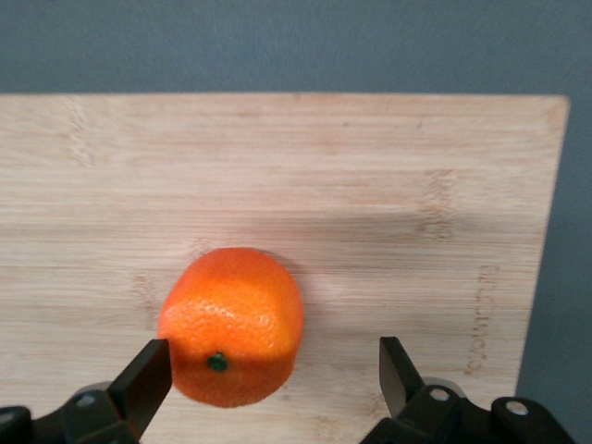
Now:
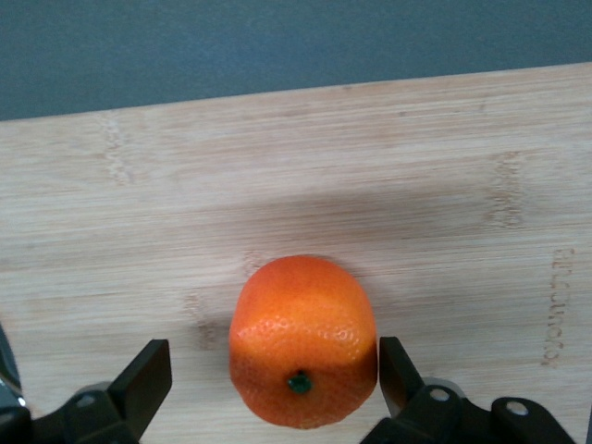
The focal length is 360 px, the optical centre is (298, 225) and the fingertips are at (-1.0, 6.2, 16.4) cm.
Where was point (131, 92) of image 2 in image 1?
[101, 80]
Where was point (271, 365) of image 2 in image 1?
[191, 342]
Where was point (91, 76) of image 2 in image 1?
[65, 61]
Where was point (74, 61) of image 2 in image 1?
[50, 46]
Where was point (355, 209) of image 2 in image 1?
[298, 209]
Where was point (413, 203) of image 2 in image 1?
[352, 209]
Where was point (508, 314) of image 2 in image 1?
[435, 322]
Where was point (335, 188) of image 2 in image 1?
[280, 187]
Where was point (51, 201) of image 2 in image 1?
[14, 173]
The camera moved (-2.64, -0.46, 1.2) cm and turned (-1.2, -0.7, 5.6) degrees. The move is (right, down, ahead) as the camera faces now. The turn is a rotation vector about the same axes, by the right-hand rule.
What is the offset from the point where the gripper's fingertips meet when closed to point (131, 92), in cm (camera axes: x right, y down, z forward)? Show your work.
Match in image 1: (101, 80)
Lens distortion: small
Corrected for the turn = (101, 80) rotated by (1.2, 0.7, -5.6) degrees = (92, 92)
Disparity in x = 92 − 131 = -39 px
Pixels from centre = 92 − 298 = -206 px
Depth = (focal length × move right − pixels from centre × move ahead) / disparity = (360 × (-2.64) − (-206) × 1.2) / (-39) = (-950.4 − (-247.2)) / (-39) = -703.2 / (-39) = 18.0 cm
Right of the camera = (x − centre x) × depth / focal length = (131 − 298) × 18.0 / 360 = -8.3 cm
Down from the camera = (y − centre y) × depth / focal length = (92 − 225) × 18.0 / 360 = -6.7 cm
Offset = (right, down, depth) − fingertips = (-8.3, -6.7, 18.0) − (-1.0, 6.2, 16.4) = (-7.3, -12.9, 1.6) cm
Would closing now pinch that exact spot? no
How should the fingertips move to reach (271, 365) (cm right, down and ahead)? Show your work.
Match in image 1: (191, 342)
Lens distortion: small
Corrected for the turn = (191, 342) rotated by (1.2, 0.7, -5.6) degrees = (208, 343)
Disparity in x = 208 − 271 = -63 px
Pixels from centre = 208 − 298 = -90 px
Depth = (focal length × move right − pixels from centre × move ahead) / disparity = (360 × (-2.64) − (-90) × 1.2) / (-63) = (-950.4 − (-108)) / (-63) = -842.4 / (-63) = 13.4 cm
Right of the camera = (x − centre x) × depth / focal length = (271 − 298) × 13.4 / 360 = -1.0 cm
Down from the camera = (y − centre y) × depth / focal length = (365 − 225) × 13.4 / 360 = 5.2 cm
Offset = (right, down, depth) − fingertips = (-1.0, 5.2, 13.4) − (-1.0, 6.2, 16.4) = (0.0, -1.0, -3.0) cm
Would closing now pinch that exact spot? maybe
